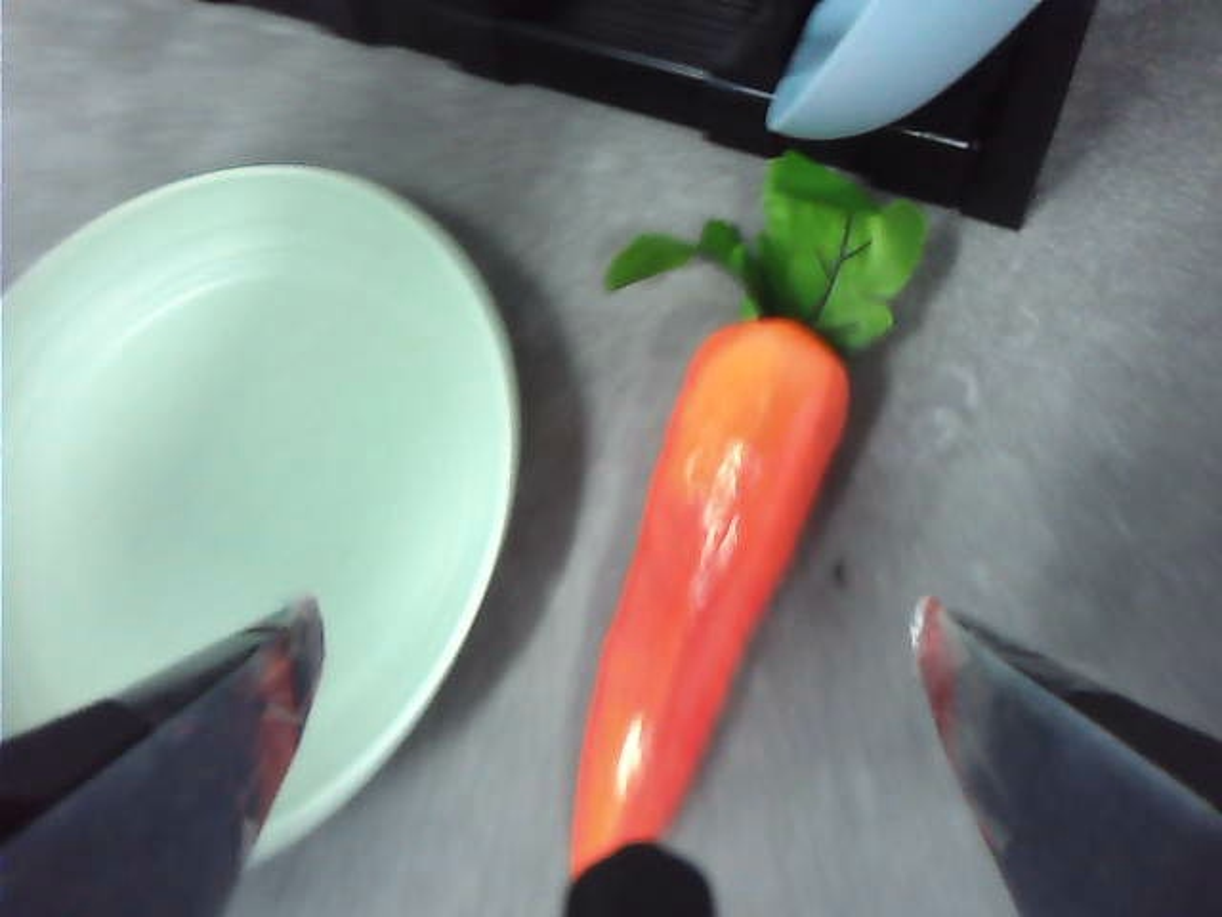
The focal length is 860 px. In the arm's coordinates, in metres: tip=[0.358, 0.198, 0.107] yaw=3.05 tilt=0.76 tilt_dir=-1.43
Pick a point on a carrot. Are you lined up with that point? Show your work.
Carrot: pixel (716, 574)
Where the gripper would land, going straight down: (686, 675)
Error right in the picture ≈ 0.008 m
Error up in the picture ≈ 0.022 m
Picture right, in the arm's axes = (cos(yaw), sin(yaw)) = (cos(3.05), sin(3.05)) = (-0.996, 0.091)
Picture up, in the arm's axes = (-sin(yaw), cos(yaw)) = (-0.091, -0.996)
Move = error right × picture right + error up × picture up = 0.008 × (-0.996, 0.091) + 0.022 × (-0.091, -0.996) = (-0.010, -0.021) m
New position = tip + move = (0.358, 0.198) + (-0.010, -0.021) = (0.348, 0.177) m
Distance to move = √((-0.010)² + (-0.021)²) = 0.023 m
Lined up (within 0.02 m)? 0.023 ≥ 0.02, so no
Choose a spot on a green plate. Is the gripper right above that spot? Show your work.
Green plate: pixel (230, 478)
Where the gripper would land, going straight down: (686, 675)
Error right in the picture ≈ -0.142 m
Error up in the picture ≈ 0.063 m
Picture right, in the arm's axes = (cos(yaw), sin(yaw)) = (cos(3.05), sin(3.05)) = (-0.996, 0.091)
Picture up, in the arm's axes = (-sin(yaw), cos(yaw)) = (-0.091, -0.996)
Move = error right × picture right + error up × picture up = -0.142 × (-0.996, 0.091) + 0.063 × (-0.091, -0.996) = (0.136, -0.076) m
New position = tip + move = (0.358, 0.198) + (0.136, -0.076) = (0.494, 0.122) m
Distance to move = √(0.136² + (-0.076)²) = 0.156 m
Lined up (within 0.02 m)? 0.156 ≥ 0.02, so no
